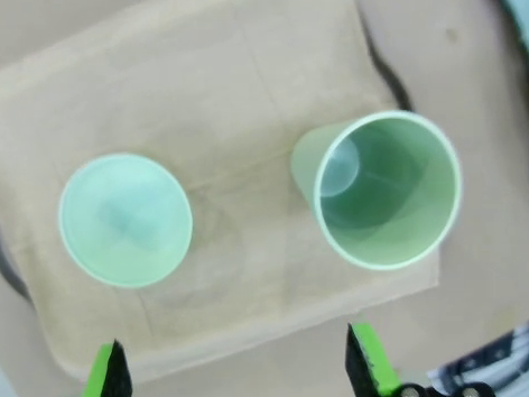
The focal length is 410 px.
Planning a pinch grasp: is the bowl narrower than the 7 cm finger gap?
no
what depth is the bowl at
Answer in cm. Leave out the unit.
37.0
